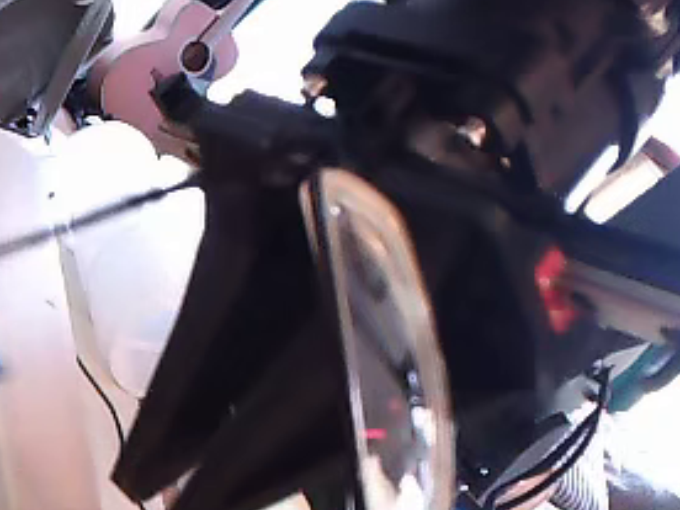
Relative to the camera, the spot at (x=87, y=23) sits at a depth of 3.02 metres.
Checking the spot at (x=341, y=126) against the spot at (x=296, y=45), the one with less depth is the spot at (x=341, y=126).
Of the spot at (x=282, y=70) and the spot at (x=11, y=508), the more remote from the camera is the spot at (x=282, y=70).
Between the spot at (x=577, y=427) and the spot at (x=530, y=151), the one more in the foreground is the spot at (x=530, y=151).
